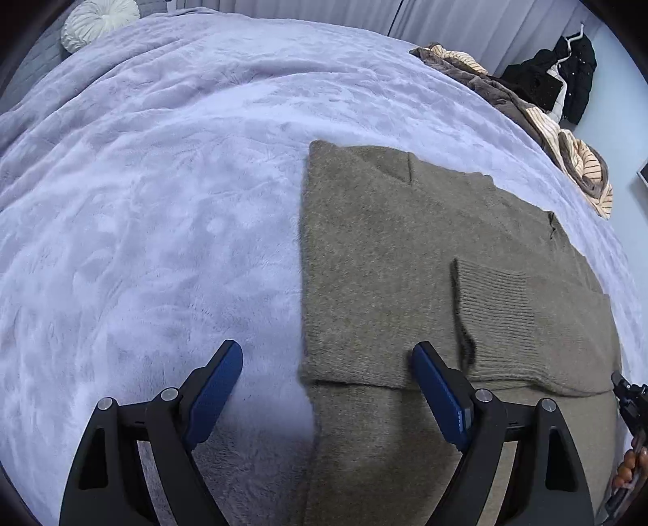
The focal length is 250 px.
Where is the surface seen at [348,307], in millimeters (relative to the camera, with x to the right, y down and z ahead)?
(11, 15, 121)

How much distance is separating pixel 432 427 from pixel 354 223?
0.397 feet

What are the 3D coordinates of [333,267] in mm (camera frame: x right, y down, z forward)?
(4, -5, 130)

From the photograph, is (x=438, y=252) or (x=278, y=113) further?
(x=278, y=113)

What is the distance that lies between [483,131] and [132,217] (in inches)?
17.74

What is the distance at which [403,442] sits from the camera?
0.09m

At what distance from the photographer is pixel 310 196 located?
0.484 feet

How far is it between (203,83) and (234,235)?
274 millimetres

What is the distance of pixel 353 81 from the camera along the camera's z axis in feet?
0.82

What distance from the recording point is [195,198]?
0.14 m

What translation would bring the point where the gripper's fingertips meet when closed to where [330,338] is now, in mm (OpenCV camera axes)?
(2, -7, -18)

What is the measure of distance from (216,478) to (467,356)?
142 mm

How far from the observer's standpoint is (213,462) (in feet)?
0.26

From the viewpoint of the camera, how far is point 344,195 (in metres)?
0.15

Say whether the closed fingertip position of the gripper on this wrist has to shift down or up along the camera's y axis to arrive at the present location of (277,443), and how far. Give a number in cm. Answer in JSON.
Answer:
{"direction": "down", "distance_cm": 3.9}

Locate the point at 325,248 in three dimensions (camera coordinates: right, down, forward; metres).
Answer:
(-0.001, -0.015, 0.134)

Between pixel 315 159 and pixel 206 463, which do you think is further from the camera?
pixel 315 159

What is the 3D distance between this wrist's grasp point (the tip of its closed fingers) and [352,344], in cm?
2.3

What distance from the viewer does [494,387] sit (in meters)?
0.11

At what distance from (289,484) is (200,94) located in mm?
386

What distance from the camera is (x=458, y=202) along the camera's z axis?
18.1cm

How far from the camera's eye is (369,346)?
0.11 meters

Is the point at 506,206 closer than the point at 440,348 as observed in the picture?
No

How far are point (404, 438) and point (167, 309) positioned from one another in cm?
13.0

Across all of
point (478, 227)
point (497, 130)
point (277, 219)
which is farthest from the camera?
point (497, 130)

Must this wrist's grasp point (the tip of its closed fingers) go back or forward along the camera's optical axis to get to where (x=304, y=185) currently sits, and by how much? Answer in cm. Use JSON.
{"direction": "forward", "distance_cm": 3.2}

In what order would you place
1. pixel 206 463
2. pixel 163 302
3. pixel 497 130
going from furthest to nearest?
pixel 497 130 > pixel 163 302 > pixel 206 463
